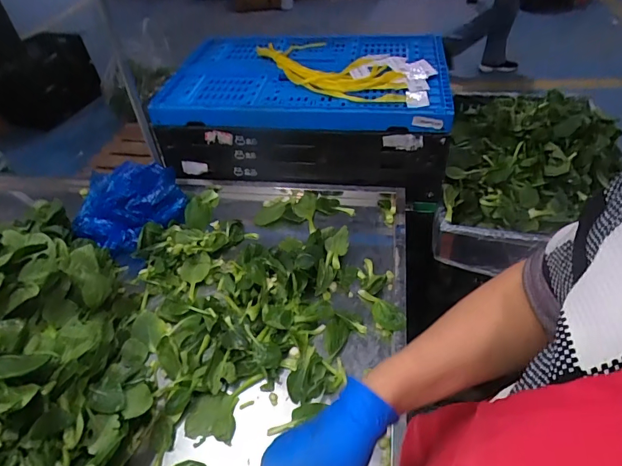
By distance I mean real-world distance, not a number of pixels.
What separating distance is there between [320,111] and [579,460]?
66.2 centimetres

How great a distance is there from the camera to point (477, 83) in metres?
2.206

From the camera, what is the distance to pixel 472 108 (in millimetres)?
1017

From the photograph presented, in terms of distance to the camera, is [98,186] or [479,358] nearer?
[479,358]

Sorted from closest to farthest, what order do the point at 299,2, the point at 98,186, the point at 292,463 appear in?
the point at 292,463 < the point at 98,186 < the point at 299,2

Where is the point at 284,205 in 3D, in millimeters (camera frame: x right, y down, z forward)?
(-52, -54, 824)

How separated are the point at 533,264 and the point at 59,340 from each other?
0.551m

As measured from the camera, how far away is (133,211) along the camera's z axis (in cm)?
75.1

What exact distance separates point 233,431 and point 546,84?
2205mm

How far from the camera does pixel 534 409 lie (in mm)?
209

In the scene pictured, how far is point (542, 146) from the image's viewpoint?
2.614 ft

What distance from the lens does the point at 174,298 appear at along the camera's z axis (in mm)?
688

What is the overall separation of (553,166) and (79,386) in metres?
0.839

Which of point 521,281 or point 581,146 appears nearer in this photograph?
point 521,281

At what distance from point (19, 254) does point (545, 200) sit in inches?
34.00

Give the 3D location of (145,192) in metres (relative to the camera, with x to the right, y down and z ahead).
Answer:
(-0.298, -0.074, 0.756)

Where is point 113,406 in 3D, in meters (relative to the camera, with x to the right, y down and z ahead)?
(-0.230, 0.203, 0.489)

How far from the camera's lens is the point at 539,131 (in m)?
0.794

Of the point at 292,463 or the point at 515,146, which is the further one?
the point at 515,146

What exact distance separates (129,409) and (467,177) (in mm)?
711

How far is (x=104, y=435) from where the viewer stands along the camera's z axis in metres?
0.463

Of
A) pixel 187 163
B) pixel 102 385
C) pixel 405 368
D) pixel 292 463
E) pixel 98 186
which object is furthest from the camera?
pixel 187 163

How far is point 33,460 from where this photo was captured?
0.423 meters
